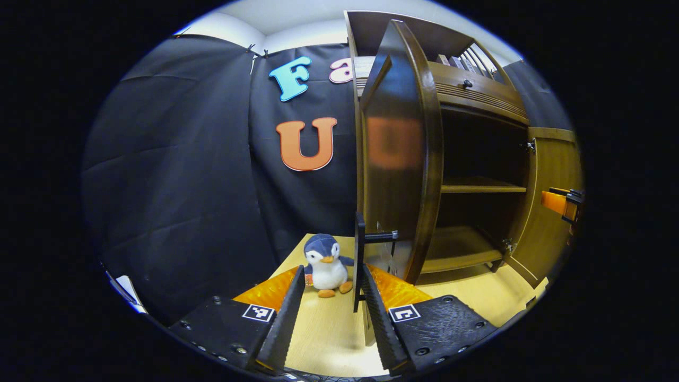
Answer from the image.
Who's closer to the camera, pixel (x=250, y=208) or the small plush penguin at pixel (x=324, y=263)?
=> small plush penguin at pixel (x=324, y=263)
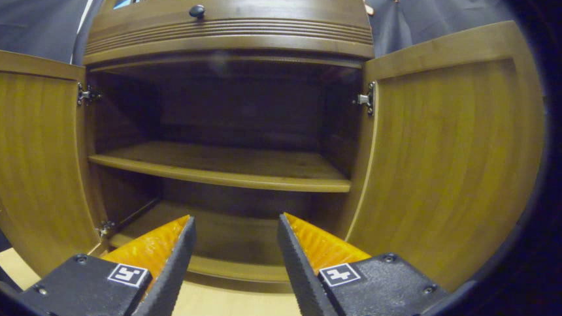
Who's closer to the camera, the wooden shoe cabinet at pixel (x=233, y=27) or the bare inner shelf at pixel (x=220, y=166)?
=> wooden shoe cabinet
